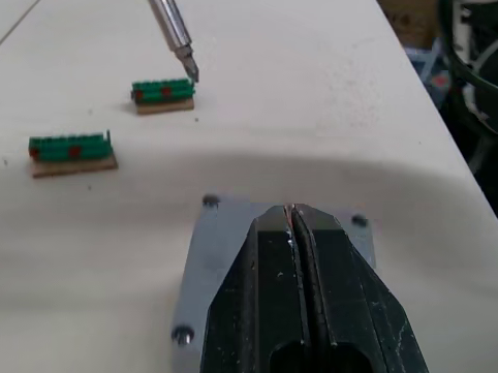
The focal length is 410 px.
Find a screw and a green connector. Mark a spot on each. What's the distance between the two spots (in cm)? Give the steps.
Screw: pixel (182, 333), depth ≈ 15.3 cm
Green connector: pixel (76, 147), depth ≈ 25.1 cm
Offset in the image plane ≈ 11.4 cm
Depth offset = 25.1 − 15.3 = 9.8 cm
Straight-line distance = √(offset in the image plane² + depth offset²) = √(11.4² + 9.8²) = 15.0 cm
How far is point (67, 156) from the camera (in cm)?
25.2
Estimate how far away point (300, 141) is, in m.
0.307
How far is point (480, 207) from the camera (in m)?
0.282
